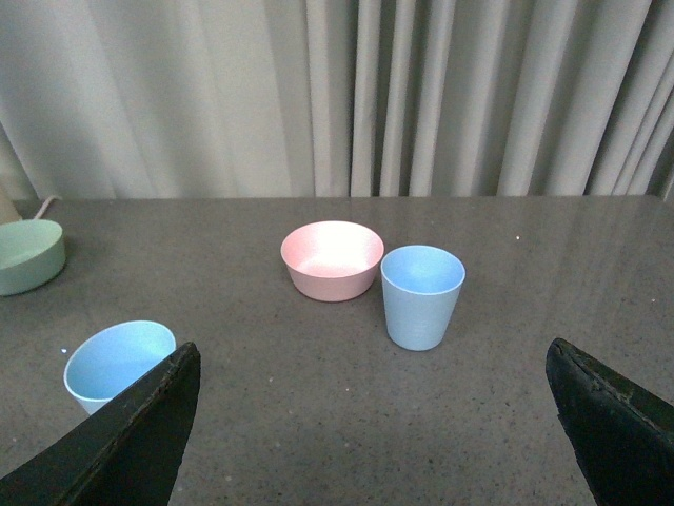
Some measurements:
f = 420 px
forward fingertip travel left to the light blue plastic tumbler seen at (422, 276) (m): 0.286
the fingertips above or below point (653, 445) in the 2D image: above
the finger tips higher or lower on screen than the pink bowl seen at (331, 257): lower
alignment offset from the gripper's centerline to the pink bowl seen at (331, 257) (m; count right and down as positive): [-0.017, 0.201]
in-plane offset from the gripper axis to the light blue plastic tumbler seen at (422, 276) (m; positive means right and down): [0.078, 0.161]
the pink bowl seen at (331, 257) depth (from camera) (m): 0.541
